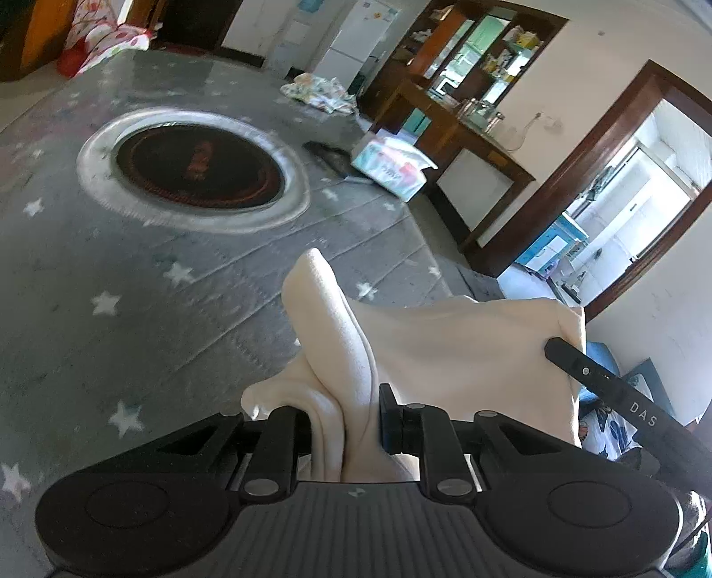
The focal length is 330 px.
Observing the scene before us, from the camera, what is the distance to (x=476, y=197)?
2.213 metres

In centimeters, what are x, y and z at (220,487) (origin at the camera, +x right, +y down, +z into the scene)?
(-2.9, 3.6, 5.8)

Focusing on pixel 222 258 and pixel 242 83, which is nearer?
pixel 222 258

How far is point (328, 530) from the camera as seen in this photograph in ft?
0.158

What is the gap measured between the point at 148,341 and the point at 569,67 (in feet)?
8.803

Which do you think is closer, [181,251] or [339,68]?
[181,251]

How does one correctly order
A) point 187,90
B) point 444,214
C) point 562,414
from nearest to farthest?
point 562,414
point 187,90
point 444,214

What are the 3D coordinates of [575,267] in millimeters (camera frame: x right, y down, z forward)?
(2546, -525, 3245)

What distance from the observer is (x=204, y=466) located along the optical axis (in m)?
0.063

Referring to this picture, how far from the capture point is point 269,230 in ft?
1.085

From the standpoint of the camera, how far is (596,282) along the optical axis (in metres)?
3.157

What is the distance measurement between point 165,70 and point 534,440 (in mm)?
844

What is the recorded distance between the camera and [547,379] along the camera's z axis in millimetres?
197

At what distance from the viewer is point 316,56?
302.6cm

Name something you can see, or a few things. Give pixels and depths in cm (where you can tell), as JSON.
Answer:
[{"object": "round dark hotplate", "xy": [196, 167], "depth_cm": 33.9}, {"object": "grey star-patterned table", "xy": [134, 276], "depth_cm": 21.6}, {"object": "tissue pack", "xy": [392, 167], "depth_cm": 50.4}, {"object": "cream garment", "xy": [427, 351]}]

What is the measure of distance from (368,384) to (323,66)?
4.055 meters

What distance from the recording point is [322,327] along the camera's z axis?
0.387ft

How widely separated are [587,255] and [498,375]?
4.038m
